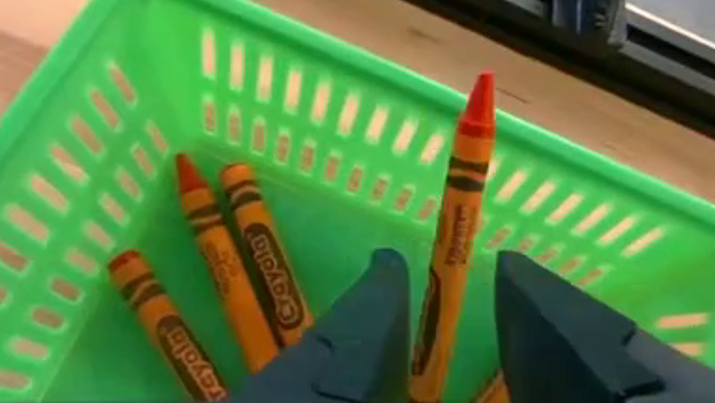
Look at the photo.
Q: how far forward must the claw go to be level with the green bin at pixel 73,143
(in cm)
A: 2.2
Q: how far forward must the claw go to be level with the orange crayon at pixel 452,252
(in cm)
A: 0.6
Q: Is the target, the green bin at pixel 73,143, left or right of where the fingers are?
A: left
